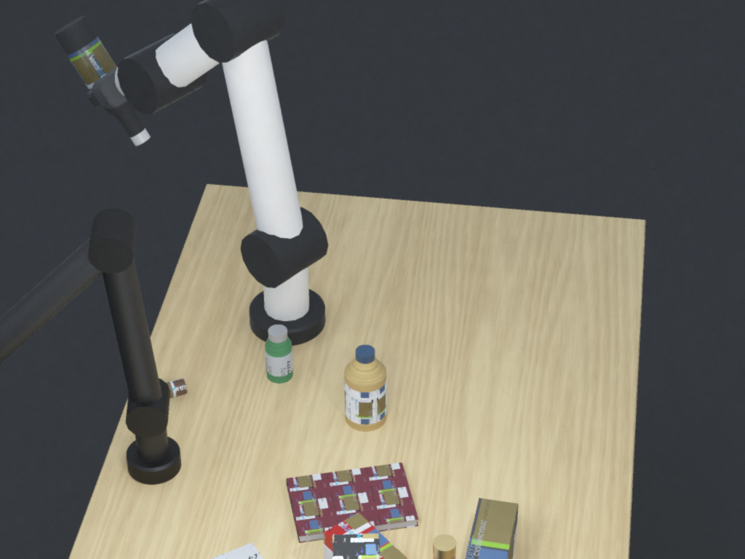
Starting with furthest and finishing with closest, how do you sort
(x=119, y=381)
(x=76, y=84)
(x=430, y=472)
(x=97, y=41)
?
(x=76, y=84), (x=119, y=381), (x=97, y=41), (x=430, y=472)

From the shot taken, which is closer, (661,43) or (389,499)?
(389,499)

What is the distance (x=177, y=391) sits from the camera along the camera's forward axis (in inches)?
114.65

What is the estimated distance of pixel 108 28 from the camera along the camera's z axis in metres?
4.986

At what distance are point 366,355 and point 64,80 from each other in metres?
2.232

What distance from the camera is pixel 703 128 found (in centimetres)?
459.8

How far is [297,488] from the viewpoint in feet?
9.008

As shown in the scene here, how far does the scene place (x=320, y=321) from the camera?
3.028m

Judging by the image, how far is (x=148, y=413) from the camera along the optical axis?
268.8cm

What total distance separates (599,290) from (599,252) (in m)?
0.105

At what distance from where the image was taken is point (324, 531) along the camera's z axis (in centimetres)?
267.7

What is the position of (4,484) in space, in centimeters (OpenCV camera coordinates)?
(-72.4, 40.3, 363.4)

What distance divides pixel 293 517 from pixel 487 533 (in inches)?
12.12

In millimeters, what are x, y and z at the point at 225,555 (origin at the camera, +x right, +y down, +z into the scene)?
(-212, 397, 2661)

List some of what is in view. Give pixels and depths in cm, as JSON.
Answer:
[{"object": "bottle", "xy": [365, 391], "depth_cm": 281.0}]

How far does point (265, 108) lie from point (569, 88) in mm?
2060

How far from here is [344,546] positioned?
2.255 m

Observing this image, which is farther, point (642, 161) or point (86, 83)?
point (642, 161)
